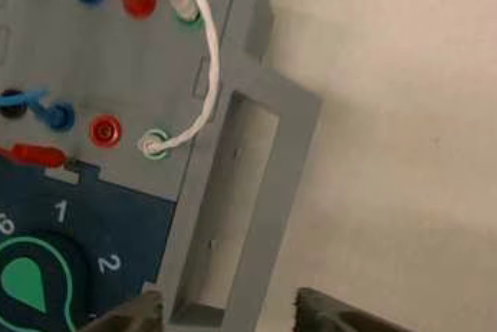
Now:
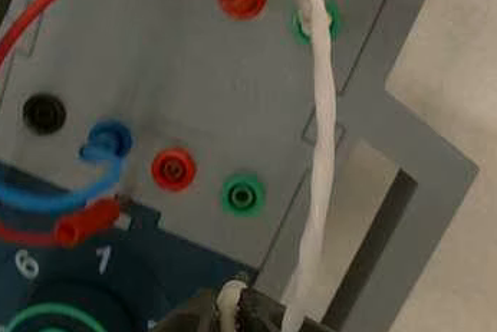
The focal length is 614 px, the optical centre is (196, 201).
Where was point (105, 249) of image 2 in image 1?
[62, 203]
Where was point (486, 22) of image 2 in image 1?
[351, 30]
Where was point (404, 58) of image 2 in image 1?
[295, 65]
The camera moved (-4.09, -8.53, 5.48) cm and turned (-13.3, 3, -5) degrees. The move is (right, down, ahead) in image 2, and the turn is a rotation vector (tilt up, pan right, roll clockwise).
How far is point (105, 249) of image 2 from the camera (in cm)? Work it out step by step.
Same point in image 1: (62, 203)
Lens distortion: small
Without the rotation = (62, 203) rotated by (13.3, -3, 5) degrees = (30, 43)
Shift in y = 43 - 249 = -206 px
Pixels from centre = 43 - 201 = -158 px
Depth = (focal length * move down - pixels from centre * move ahead) / shift = (614 * (-8.53) - (-158) * 5.48) / (-206) = (-5237.42 - (-865.84)) / (-206) = -4371.58 / (-206) = 21.2 cm
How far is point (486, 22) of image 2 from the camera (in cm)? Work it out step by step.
Same point in image 1: (351, 30)
Lens distortion: small
Without the rotation = (351, 30) rotated by (13.3, -3, 5) degrees = (352, -119)
Shift in y = -119 - 22 = -141 px
Pixels from centre = -119 - 201 = -320 px
Depth = (focal length * move down - pixels from centre * move ahead) / shift = (614 * (-8.53) - (-320) * 5.48) / (-141) = (-5237.42 - (-1753.6)) / (-141) = -3483.82 / (-141) = 24.7 cm
